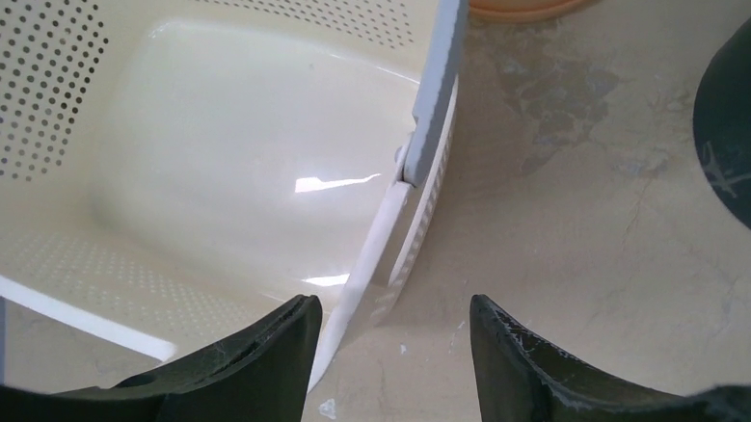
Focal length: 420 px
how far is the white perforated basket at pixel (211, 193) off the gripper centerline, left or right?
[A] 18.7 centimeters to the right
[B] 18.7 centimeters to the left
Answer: [B] 18.7 centimeters to the left
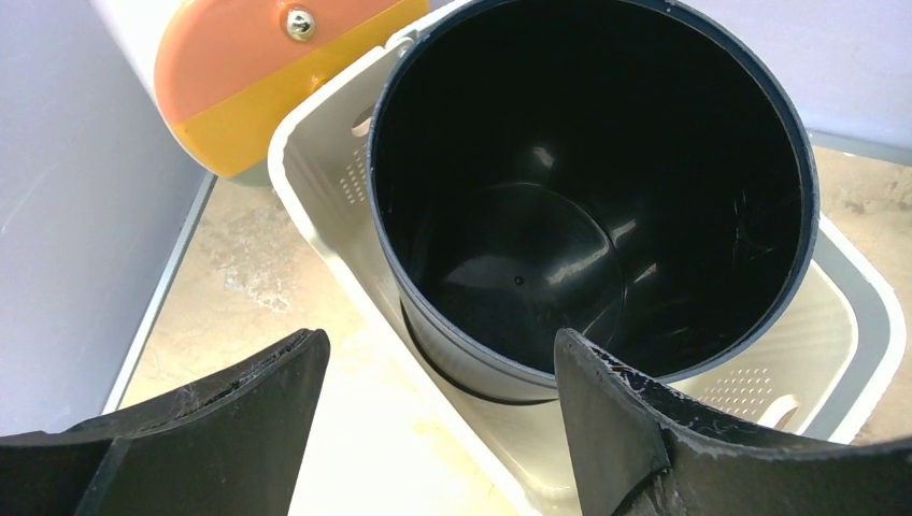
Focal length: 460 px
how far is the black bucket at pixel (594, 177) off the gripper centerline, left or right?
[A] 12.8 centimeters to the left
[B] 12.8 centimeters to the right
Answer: [B] 12.8 centimeters to the right
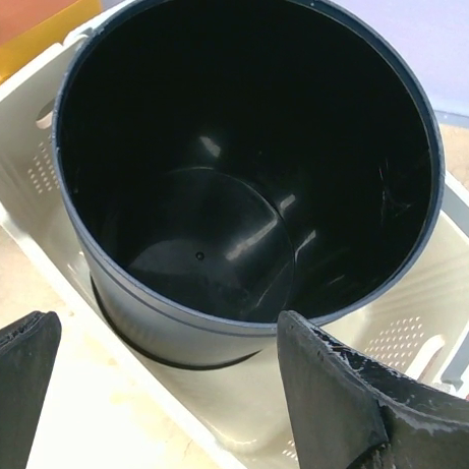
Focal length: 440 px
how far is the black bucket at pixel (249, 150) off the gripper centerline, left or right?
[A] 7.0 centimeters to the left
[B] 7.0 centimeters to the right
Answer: [B] 7.0 centimeters to the right
